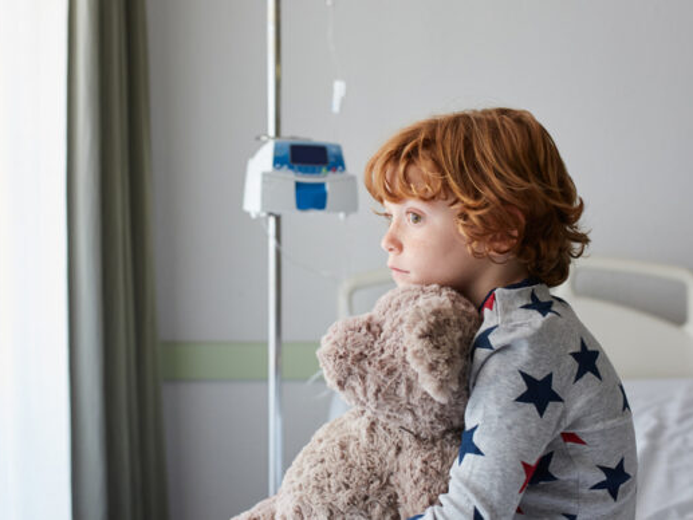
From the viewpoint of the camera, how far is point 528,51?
2.37m

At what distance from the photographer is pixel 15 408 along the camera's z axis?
1.36m

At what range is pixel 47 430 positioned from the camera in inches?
58.0

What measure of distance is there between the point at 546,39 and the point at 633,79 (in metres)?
0.32

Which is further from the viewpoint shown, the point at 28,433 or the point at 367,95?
the point at 367,95

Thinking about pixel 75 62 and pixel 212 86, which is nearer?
pixel 75 62

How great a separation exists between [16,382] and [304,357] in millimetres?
1143

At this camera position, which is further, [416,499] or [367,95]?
[367,95]

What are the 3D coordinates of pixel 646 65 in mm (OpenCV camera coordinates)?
(982, -639, 2404)

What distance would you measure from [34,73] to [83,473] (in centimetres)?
90

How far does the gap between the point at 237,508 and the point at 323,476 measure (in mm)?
1762

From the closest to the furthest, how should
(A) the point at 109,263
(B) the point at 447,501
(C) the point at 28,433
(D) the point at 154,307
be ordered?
1. (B) the point at 447,501
2. (C) the point at 28,433
3. (A) the point at 109,263
4. (D) the point at 154,307

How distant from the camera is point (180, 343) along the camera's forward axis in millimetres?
2315

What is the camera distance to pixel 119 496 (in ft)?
6.06

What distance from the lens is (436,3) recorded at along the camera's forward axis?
7.67 ft

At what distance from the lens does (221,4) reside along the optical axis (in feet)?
7.45

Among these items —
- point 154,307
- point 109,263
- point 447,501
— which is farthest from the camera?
point 154,307

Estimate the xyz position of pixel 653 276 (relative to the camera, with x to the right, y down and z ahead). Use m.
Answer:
(1.03, 0.06, 2.46)

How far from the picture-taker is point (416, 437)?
2.53ft

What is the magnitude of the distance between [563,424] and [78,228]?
121 cm

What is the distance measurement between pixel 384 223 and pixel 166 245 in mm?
713

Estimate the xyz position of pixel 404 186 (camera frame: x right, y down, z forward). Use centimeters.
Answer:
(6, -8, 81)

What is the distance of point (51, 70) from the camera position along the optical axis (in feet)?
4.93
